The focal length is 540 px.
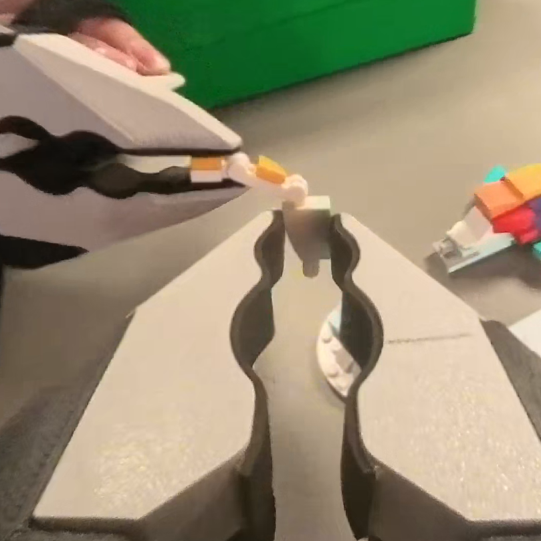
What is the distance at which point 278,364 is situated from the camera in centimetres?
24.6

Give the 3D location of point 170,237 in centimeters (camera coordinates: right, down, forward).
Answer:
(-5.9, -2.0, 33.1)

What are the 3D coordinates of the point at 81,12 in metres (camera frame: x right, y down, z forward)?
(-0.060, -0.082, 0.176)

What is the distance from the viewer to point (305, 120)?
0.373 m

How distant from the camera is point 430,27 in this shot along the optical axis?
1.236 feet

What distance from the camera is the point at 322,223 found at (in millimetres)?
144

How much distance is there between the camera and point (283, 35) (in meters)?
0.374

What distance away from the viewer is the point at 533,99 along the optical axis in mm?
315

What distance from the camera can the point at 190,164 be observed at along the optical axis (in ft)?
0.465

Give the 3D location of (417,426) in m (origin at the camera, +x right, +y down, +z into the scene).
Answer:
(0.021, 0.022, 0.075)

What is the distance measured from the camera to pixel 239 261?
0.371 ft

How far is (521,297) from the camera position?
22.9 centimetres
